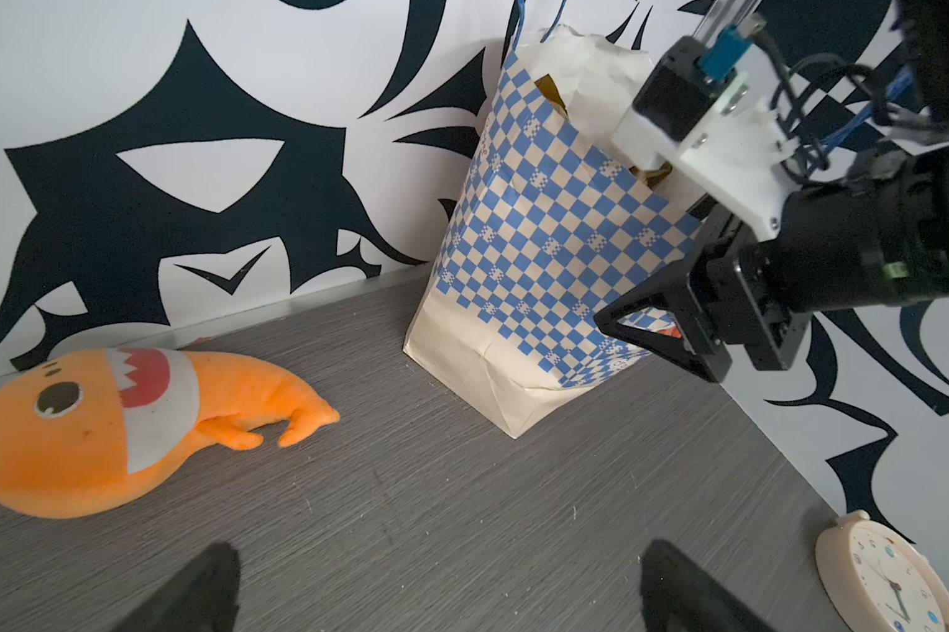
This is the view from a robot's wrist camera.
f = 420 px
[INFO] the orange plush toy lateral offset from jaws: Left by 21 centimetres
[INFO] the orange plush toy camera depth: 25 centimetres
